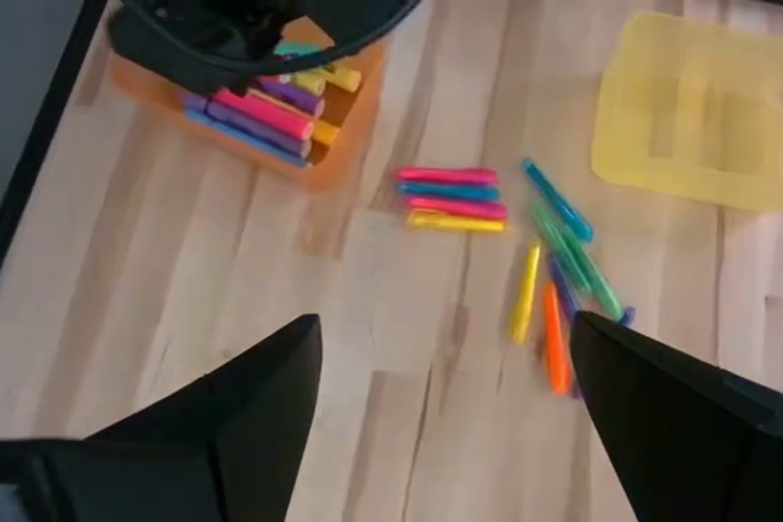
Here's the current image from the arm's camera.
The range from the camera to the yellow bin at (728, 108) is 42.6 cm.
Along its own axes, the gripper should go toward the yellow bin at (728, 108) by 27.8 cm right and 3.3 cm up.
To point straight at the loose markers at (554, 337), the robot's hand shifts in its camera picture down.
Relative to the camera, the loose markers at (554, 337) sit at a depth of 37.5 cm.
Horizontally, the loose markers at (554, 337) are offset from the gripper to the right.
